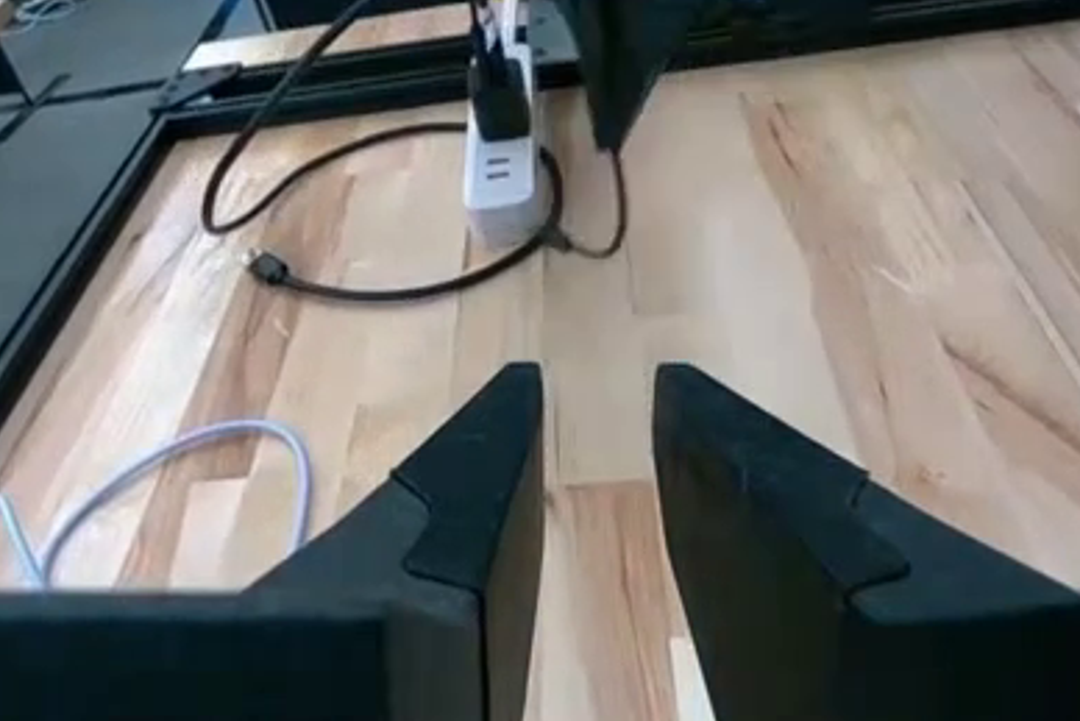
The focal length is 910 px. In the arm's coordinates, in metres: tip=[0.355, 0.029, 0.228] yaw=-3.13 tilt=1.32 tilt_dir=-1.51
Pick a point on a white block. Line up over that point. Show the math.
White block: pixel (507, 168)
Spot straight below the gripper: below the picture
Offset right in the picture ≈ -0.049 m
Offset up in the picture ≈ 0.386 m
Picture right, in the arm's axes = (cos(yaw), sin(yaw)) = (cos(-3.13), sin(-3.13)) = (-1.000, -0.012)
Picture up, in the arm's axes = (-sin(yaw), cos(yaw)) = (0.012, -1.000)
Move = offset right × picture right + offset up × picture up = -0.049 × (-1.000, -0.012) + 0.386 × (0.012, -1.000) = (0.054, -0.385) m
Target = tip + move = (0.355, 0.029) + (0.054, -0.385) = (0.409, -0.356) m
Length of the move = √(0.054² + (-0.385)²) = 0.389 m
Lined up to begin with (within 0.02 m)? 0.389 ≥ 0.02, so no
